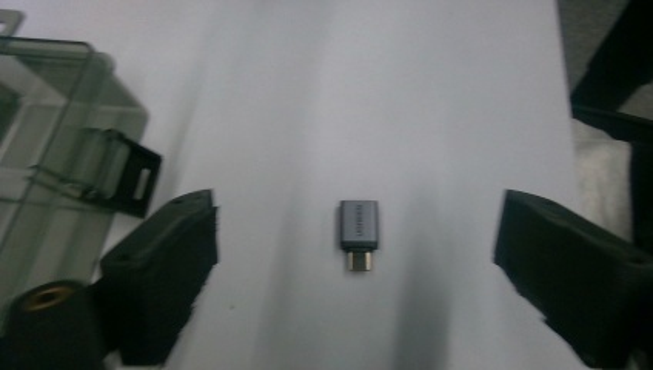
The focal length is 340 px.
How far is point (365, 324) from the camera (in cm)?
12.3
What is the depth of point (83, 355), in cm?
4.9
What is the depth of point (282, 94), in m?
0.157
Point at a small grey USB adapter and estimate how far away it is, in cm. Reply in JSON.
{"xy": [359, 211], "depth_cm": 12.8}
